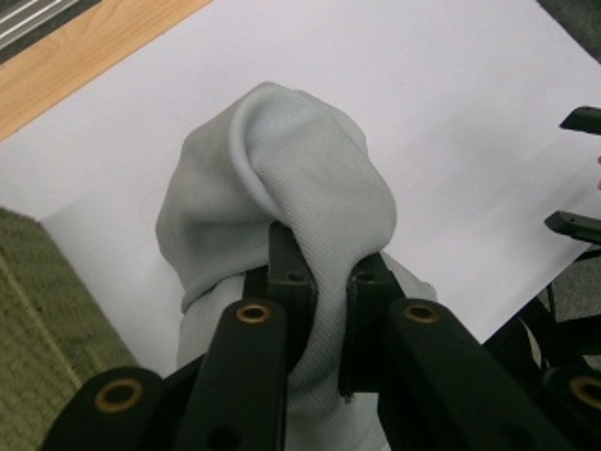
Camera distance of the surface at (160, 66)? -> ~46.1 cm
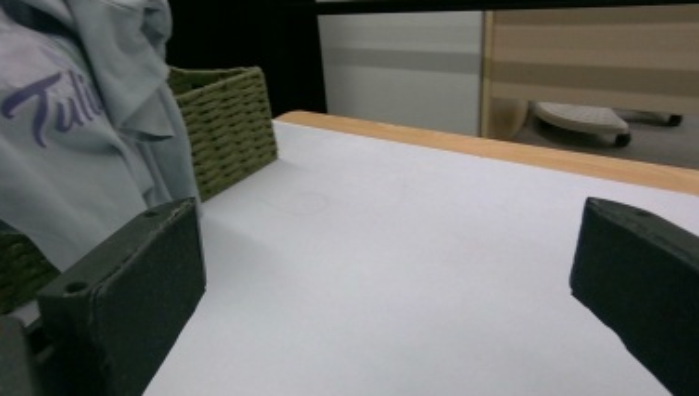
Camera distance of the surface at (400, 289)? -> ~30.6 cm
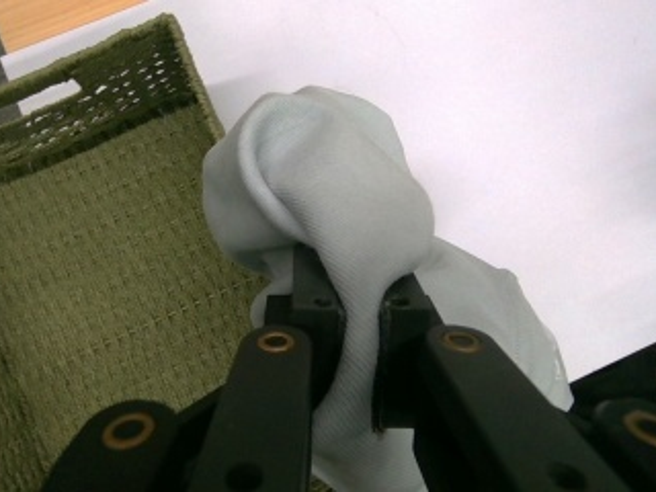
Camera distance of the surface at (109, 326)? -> ~38.5 cm
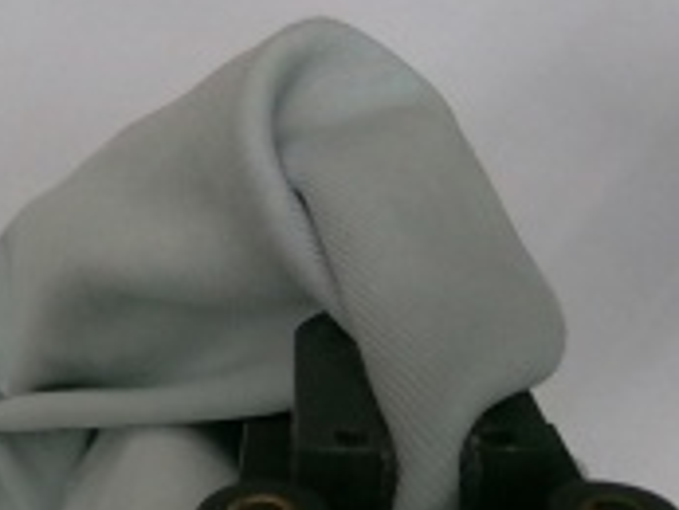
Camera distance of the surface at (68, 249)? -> ~14.7 cm
